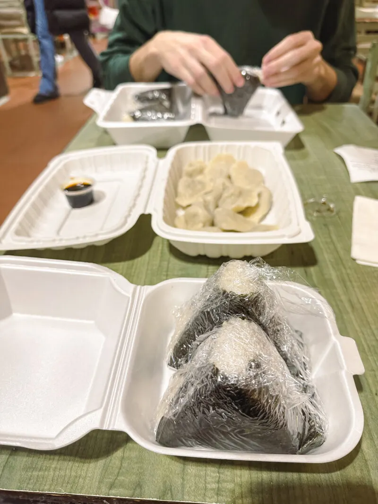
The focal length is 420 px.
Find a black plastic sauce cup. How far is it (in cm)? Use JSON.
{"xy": [79, 192], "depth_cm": 61.1}
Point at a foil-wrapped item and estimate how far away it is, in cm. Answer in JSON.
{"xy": [241, 93], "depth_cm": 74.0}
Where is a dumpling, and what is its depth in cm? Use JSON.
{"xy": [239, 198], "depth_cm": 57.8}
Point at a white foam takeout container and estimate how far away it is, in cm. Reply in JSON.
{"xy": [191, 113], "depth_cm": 78.4}
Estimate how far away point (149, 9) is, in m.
0.842
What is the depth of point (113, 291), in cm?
45.2
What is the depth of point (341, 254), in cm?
53.3
